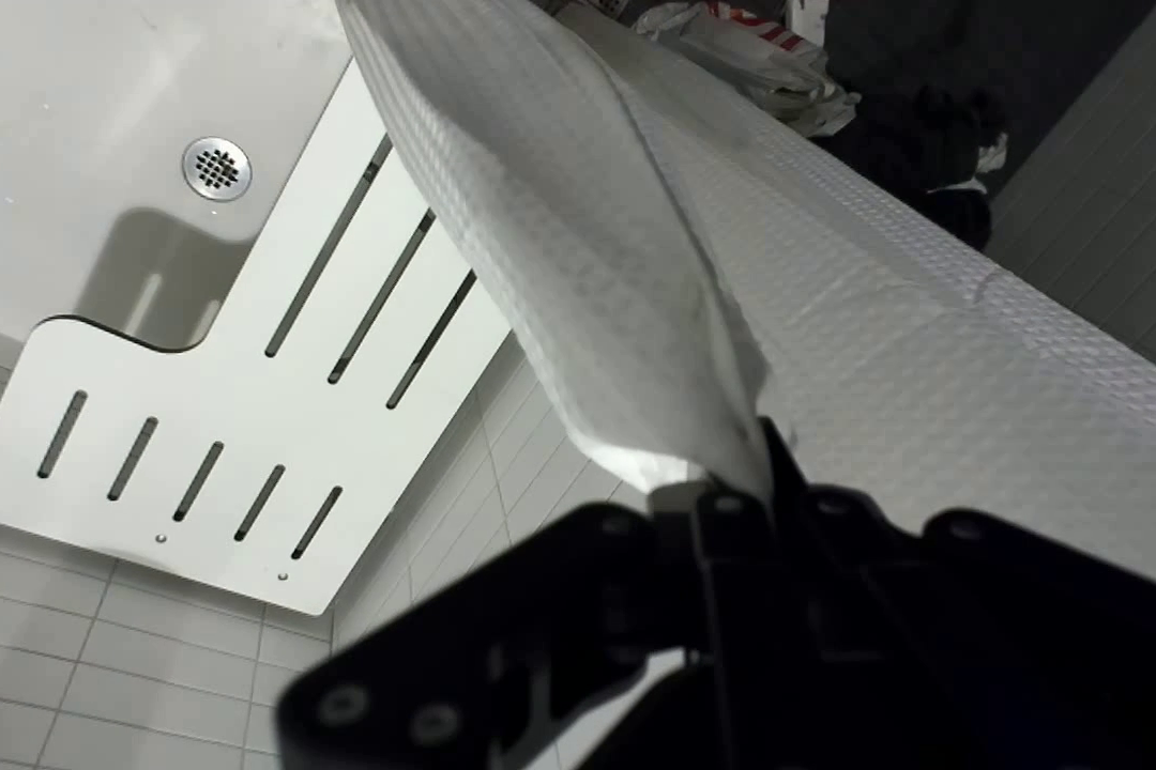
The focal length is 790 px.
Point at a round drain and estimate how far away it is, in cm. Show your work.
Position in the image: (215, 158)
Edges: (217, 137), (217, 200)
Size in pixels = 200 - 137 = 63 px
Actual size ≈ 10.9 cm
Distance = focal length · actual size / size in pixels = 790 · 10.9 / 63 = 136.7 cm
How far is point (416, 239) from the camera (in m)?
1.029
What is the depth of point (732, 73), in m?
1.330
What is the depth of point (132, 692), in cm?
102.8
